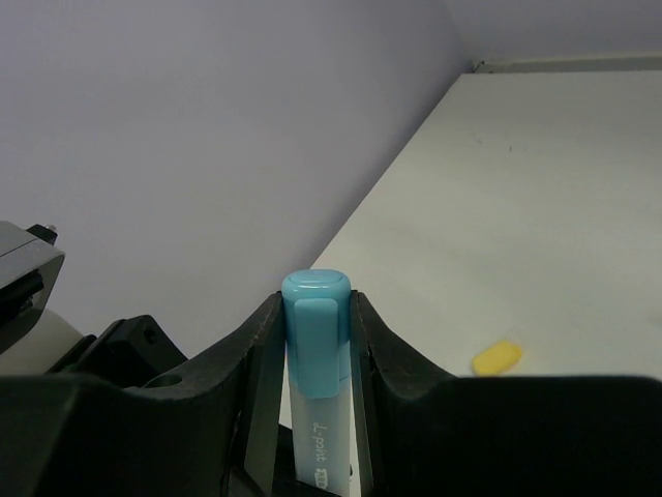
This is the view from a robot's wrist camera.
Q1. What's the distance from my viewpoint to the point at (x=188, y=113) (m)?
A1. 0.498m.

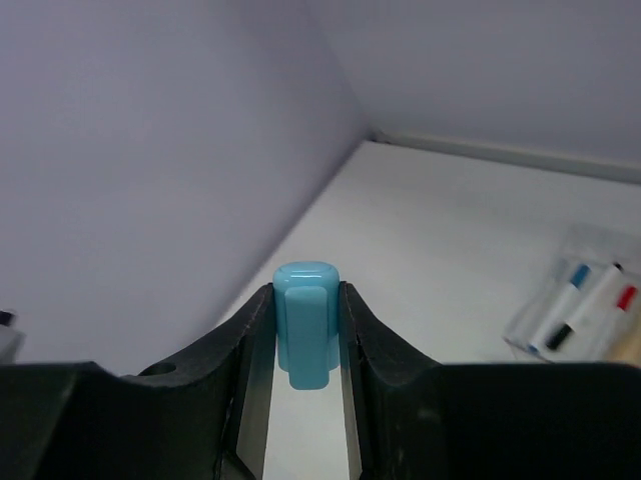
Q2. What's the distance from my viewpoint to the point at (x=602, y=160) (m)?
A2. 0.539m.

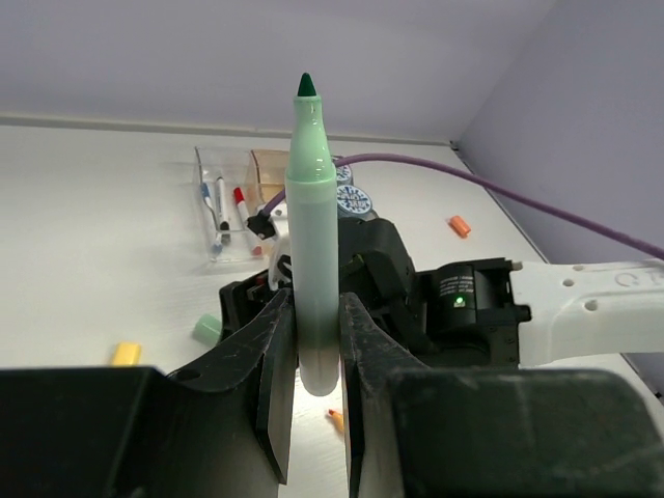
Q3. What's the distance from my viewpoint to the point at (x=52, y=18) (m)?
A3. 0.507m.

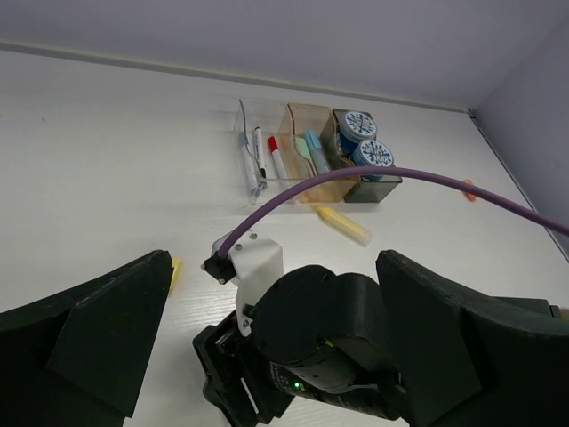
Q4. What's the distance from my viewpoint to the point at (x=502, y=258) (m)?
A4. 0.638m.

